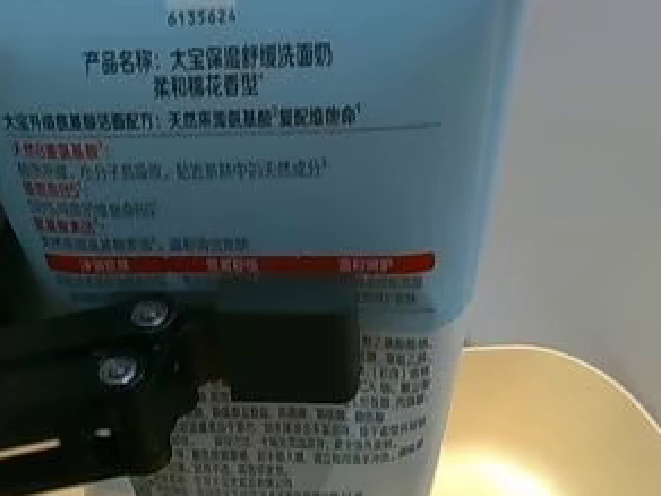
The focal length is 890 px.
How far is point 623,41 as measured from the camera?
0.468 meters

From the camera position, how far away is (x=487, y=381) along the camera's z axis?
1.517ft

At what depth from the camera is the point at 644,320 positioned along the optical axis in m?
0.453

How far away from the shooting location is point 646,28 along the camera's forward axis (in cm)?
45.5
